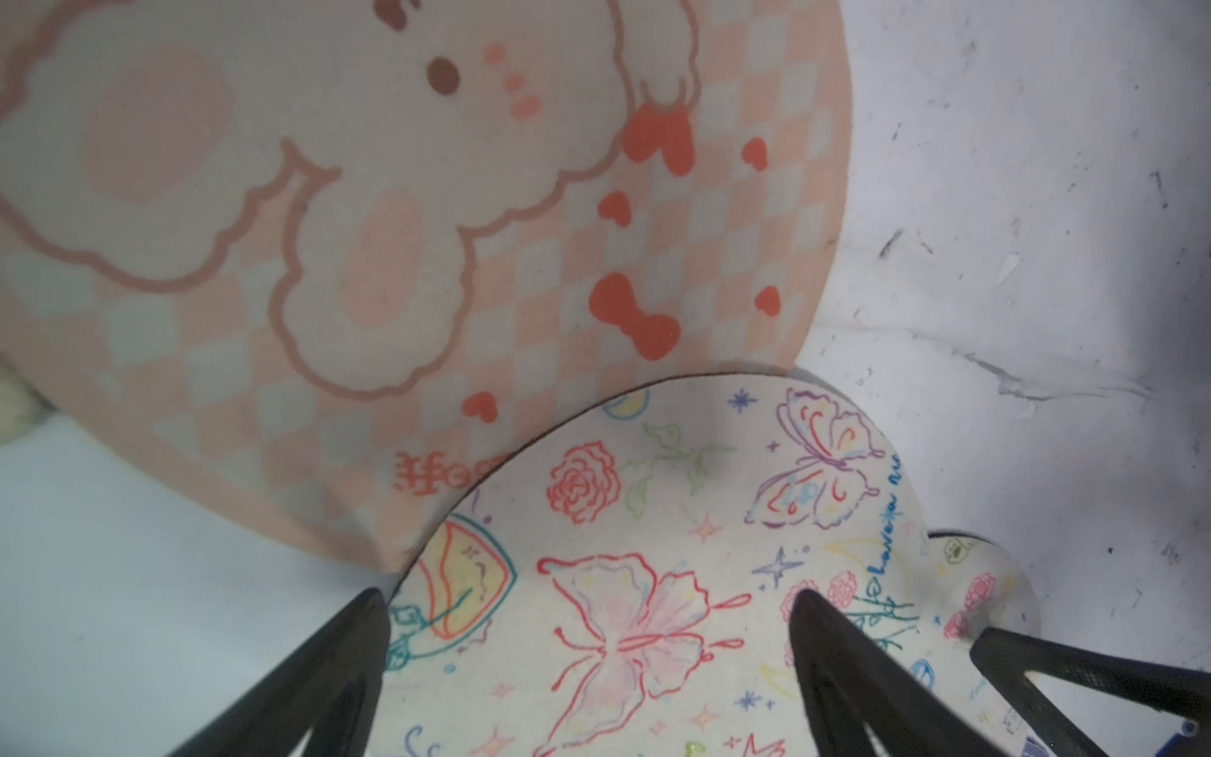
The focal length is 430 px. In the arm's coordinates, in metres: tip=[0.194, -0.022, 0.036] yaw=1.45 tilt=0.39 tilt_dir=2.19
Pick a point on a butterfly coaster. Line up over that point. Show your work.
Butterfly coaster: at (623, 525)
Where the gripper would land: (579, 563)
Offset right in the picture ≈ 0.012 m
Offset up in the picture ≈ 0.009 m
Picture right, in the arm's axes = (cos(yaw), sin(yaw)) = (cos(1.45), sin(1.45)) = (0.121, 0.993)
Picture up, in the arm's axes = (-sin(yaw), cos(yaw)) = (-0.993, 0.121)
Move = offset right × picture right + offset up × picture up = 0.012 × (0.121, 0.993) + 0.009 × (-0.993, 0.121) = (-0.007, 0.013) m
Target = tip + move = (0.194, -0.022) + (-0.007, 0.013) = (0.187, -0.009) m
Distance to move = √((-0.007)² + 0.013²) = 0.015 m
Lined up before moving (within 0.02 m)? 0.015 < 0.02, so yes
